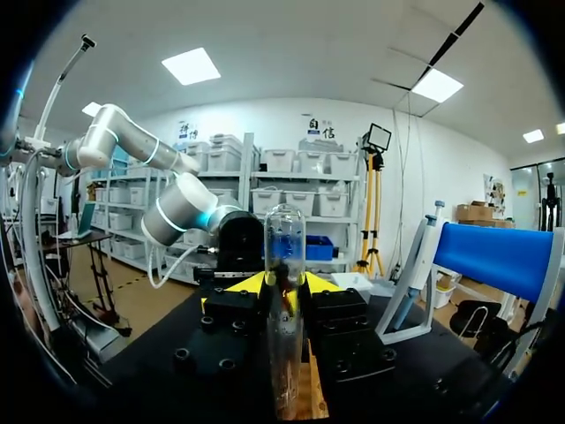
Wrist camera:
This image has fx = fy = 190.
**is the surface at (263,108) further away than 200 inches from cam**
nope

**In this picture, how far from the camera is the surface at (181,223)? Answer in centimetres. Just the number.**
35

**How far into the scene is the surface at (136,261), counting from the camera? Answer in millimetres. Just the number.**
2001

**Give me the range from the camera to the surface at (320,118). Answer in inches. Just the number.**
92

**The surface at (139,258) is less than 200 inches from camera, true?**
yep

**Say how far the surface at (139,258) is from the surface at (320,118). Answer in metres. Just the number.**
3.40

